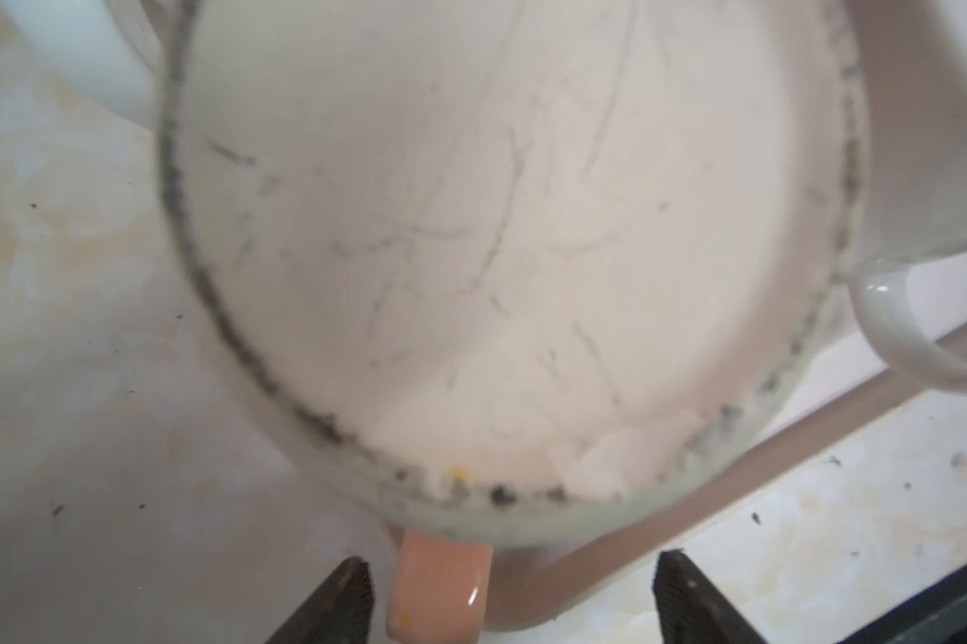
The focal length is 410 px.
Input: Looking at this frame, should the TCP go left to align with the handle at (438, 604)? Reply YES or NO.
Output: YES.
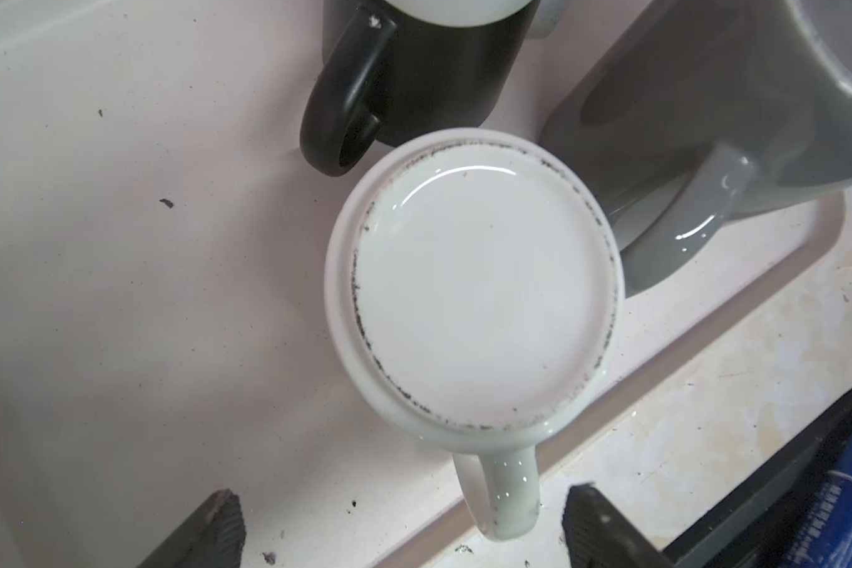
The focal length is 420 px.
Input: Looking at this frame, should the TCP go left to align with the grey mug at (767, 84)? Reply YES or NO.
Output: NO.
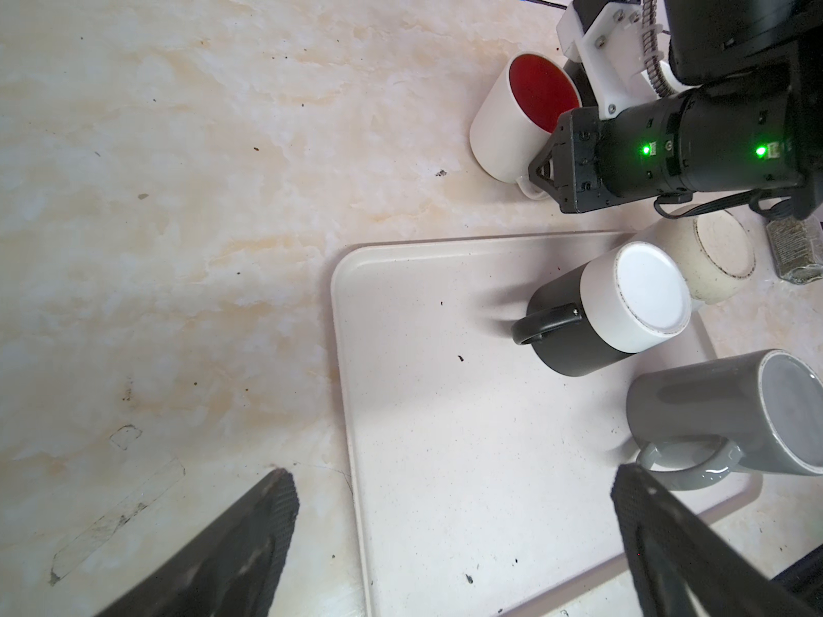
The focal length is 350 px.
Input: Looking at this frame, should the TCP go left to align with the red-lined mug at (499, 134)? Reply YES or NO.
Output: NO.
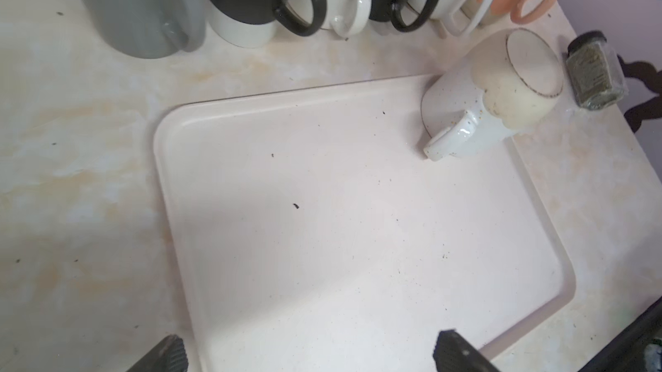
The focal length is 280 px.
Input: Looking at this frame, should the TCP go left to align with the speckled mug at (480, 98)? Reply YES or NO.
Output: NO.
